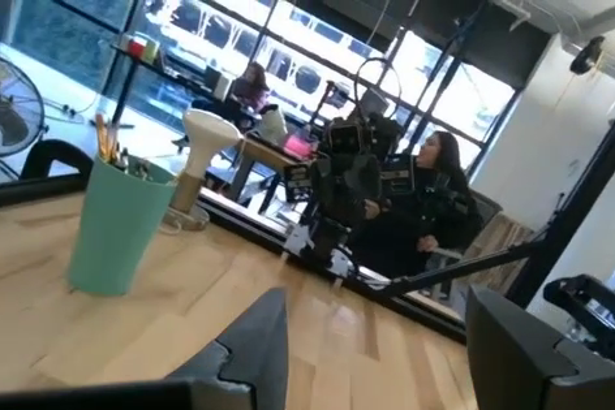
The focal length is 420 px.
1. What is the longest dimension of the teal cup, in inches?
5.7
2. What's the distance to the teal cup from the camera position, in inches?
15.4
